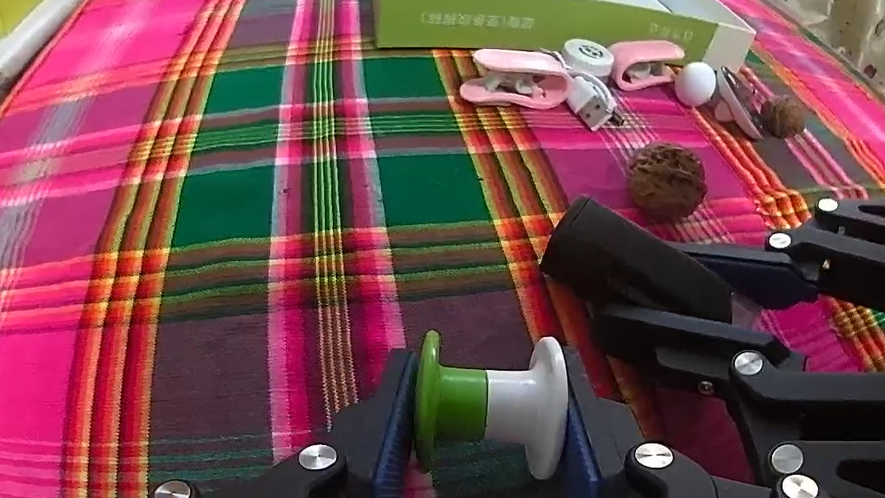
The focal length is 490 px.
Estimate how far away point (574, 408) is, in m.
0.094
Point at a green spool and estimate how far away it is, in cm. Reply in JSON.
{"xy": [450, 395], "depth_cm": 10.0}
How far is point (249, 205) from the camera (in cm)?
15.7
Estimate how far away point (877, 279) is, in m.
0.108
